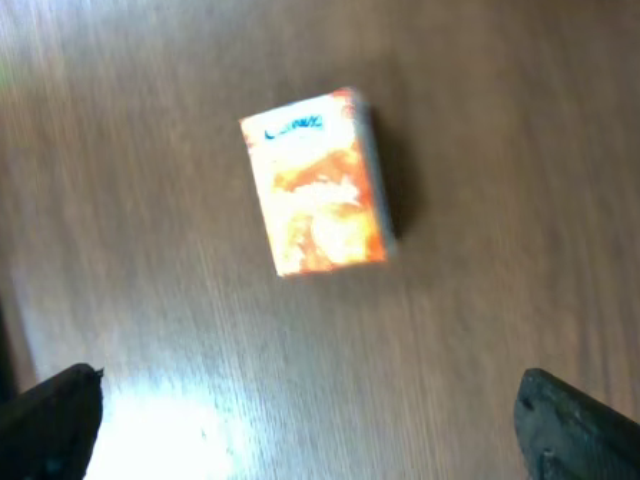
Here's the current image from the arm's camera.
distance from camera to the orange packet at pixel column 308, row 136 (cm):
20
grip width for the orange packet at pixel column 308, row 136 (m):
0.05
